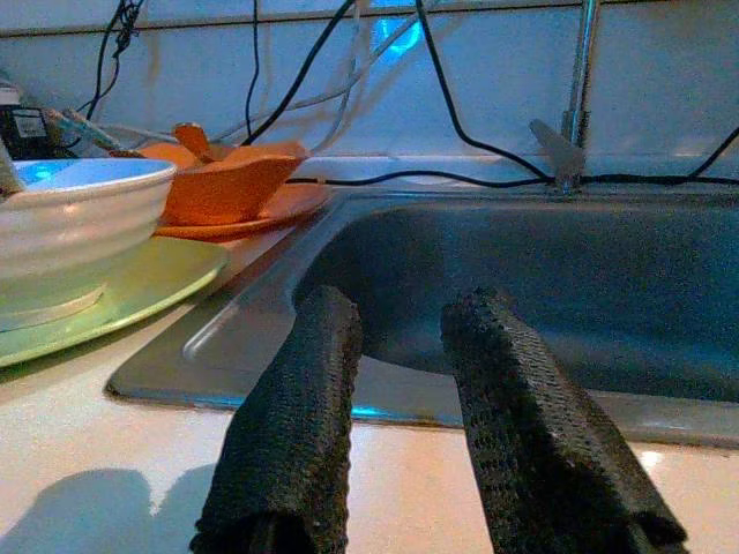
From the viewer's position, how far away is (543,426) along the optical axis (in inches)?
2.43

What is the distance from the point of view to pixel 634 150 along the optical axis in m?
0.486

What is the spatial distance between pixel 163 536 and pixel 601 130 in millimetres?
522

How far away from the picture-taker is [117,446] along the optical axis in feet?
0.461

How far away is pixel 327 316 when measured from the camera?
83 millimetres

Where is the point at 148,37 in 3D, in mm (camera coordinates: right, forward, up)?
(-264, 550, 278)

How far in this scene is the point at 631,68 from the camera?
18.15 inches

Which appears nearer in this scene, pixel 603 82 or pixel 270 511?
pixel 270 511

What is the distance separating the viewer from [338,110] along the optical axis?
531mm

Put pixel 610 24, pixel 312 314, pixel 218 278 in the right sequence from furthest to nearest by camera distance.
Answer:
pixel 610 24
pixel 218 278
pixel 312 314

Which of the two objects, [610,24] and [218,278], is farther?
[610,24]

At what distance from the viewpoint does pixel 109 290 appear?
243 mm

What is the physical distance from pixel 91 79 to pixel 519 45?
524 millimetres

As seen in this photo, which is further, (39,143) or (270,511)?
(39,143)

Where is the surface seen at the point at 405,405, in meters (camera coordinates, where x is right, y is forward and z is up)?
(0.012, 0.147, -0.043)

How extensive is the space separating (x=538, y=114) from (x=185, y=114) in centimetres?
41.9

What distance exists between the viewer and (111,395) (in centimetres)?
16.5

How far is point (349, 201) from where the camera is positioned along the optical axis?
448mm

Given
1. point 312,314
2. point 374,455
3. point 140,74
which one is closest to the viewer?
point 312,314

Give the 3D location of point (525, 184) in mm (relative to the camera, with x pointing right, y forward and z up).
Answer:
(168, 496, 93)

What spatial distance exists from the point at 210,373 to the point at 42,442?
54 mm

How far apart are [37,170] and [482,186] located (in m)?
0.403

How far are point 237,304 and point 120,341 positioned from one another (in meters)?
0.055
